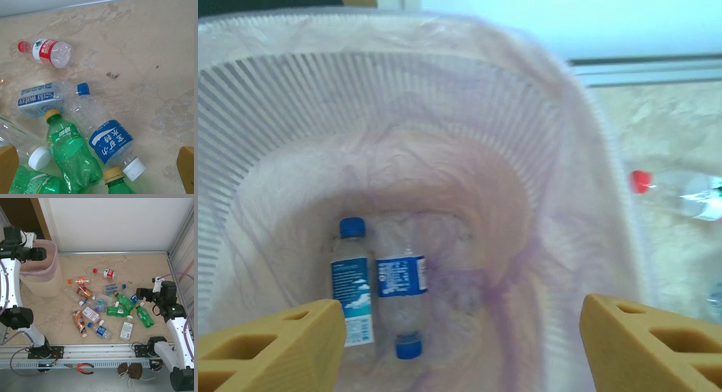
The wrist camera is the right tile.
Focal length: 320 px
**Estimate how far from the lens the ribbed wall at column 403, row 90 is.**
Relative to the camera, the ribbed wall at column 403, row 90 sits at a depth of 8.0 in.

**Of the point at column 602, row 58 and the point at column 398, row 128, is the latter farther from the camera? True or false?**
False.

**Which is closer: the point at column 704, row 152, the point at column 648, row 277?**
The nearer to the camera, of the point at column 704, row 152 and the point at column 648, row 277, is the point at column 648, row 277.

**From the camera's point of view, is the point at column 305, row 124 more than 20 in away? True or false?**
False.

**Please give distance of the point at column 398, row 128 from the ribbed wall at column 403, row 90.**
The Euclidean distance from the point at column 398, row 128 to the ribbed wall at column 403, row 90 measures 1.7 in.

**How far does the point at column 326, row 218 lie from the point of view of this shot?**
The point at column 326, row 218 is at a depth of 14.5 in.

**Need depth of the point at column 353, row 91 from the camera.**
The point at column 353, row 91 has a depth from the camera of 7.8 in.

